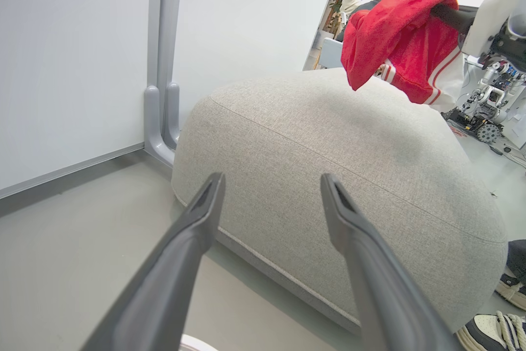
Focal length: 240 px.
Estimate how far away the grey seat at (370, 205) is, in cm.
34.8
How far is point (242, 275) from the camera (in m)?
0.502
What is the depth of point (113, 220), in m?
0.515
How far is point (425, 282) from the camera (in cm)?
29.8
